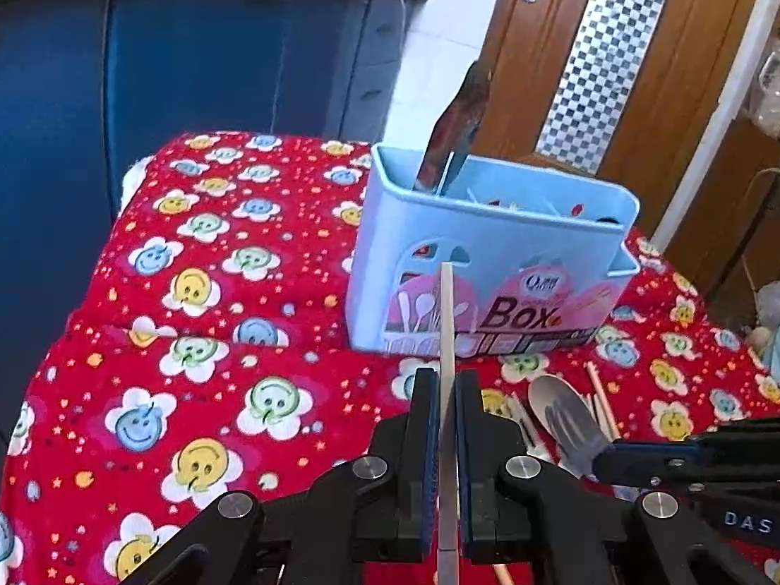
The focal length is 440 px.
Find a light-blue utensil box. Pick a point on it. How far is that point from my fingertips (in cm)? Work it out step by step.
Where the fingertips would meet: at (450, 382), depth ≈ 13.1 cm
Light-blue utensil box: at (532, 242), depth ≈ 23.3 cm
Forward = object depth - fingertip depth = 23.3 - 13.1 = 10.2 cm
Right of the fingertips ≈ 4.4 cm
Down from the fingertips ≈ -4.9 cm
Total distance = √(forward² + right² + down²) = √(10.2² + 4.4² + (-4.9)²) = 12.1 cm
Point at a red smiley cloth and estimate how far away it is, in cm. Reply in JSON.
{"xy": [203, 370], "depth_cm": 20.6}
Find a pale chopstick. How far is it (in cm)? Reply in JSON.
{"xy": [505, 576], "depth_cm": 16.0}
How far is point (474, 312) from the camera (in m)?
0.254
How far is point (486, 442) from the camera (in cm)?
8.9
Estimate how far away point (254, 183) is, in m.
0.379
